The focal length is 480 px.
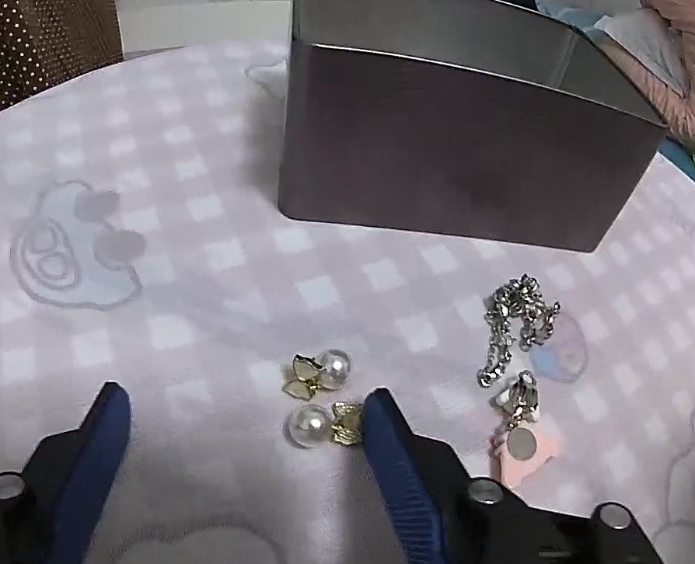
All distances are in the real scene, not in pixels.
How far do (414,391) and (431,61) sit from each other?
0.094 metres

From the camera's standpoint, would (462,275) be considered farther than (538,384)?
Yes

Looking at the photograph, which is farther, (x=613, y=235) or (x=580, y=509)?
(x=613, y=235)

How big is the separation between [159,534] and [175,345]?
0.055 meters

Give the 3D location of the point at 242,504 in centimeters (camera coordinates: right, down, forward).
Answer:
(-2.4, 5.6, 10.8)

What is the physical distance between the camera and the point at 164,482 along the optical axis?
0.106m

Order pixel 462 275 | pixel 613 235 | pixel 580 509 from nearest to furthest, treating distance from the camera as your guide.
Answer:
pixel 580 509 < pixel 462 275 < pixel 613 235

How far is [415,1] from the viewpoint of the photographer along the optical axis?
0.189 meters

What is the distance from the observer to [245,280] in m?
0.150

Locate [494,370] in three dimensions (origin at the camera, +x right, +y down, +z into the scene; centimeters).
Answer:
(4.8, 2.8, 14.6)

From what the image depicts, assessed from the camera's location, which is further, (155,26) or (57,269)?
(155,26)

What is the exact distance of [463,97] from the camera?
0.438ft

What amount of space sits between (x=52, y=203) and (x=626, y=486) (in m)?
0.230

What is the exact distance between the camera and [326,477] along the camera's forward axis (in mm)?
117

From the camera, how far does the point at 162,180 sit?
0.562ft

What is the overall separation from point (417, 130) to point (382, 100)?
0.052ft

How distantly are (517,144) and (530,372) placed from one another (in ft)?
0.239

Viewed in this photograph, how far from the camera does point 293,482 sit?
0.114m

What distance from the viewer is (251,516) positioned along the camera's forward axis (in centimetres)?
10.6

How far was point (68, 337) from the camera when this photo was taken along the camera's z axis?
0.407 ft

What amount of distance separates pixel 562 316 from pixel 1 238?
0.209 m

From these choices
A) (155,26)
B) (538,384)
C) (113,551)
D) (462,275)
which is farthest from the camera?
(155,26)

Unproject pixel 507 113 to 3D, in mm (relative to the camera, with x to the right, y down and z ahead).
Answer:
(52, -51, 138)
